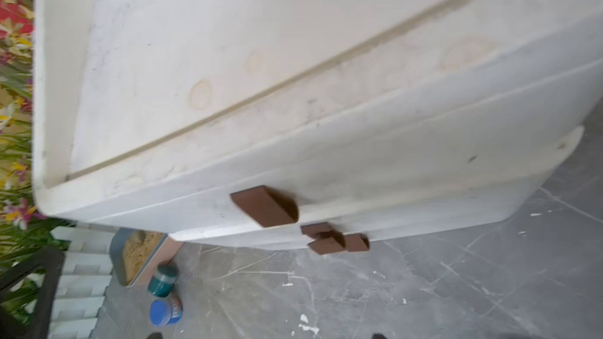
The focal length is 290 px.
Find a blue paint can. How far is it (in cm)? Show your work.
Location: (167, 308)
Endpoints: (150, 318), (181, 304)
Size in pixels = sqrt((181 - 150)**2 + (318 - 304)**2) = 34 px
Physical size ~ 4.5 cm
Depth = focal length * physical size / size in pixels = 290 * 4.5 / 34 = 38.4 cm
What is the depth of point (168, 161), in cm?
11.8
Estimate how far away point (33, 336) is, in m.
0.22
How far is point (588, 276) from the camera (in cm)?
22.3
